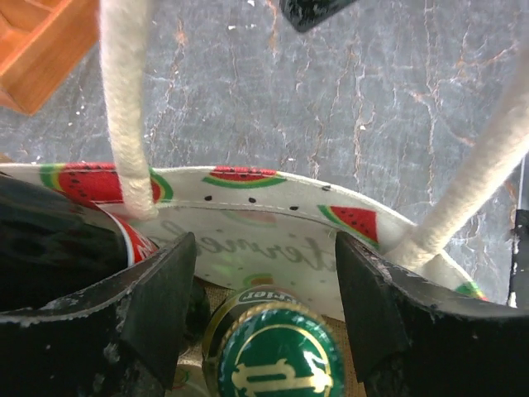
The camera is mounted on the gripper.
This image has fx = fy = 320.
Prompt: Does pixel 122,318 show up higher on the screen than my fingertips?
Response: Nope.

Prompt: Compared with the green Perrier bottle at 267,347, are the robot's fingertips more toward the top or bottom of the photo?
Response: Top.

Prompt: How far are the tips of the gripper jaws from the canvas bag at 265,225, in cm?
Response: Approximately 0.7 cm.

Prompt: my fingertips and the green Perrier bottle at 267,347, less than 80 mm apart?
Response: yep

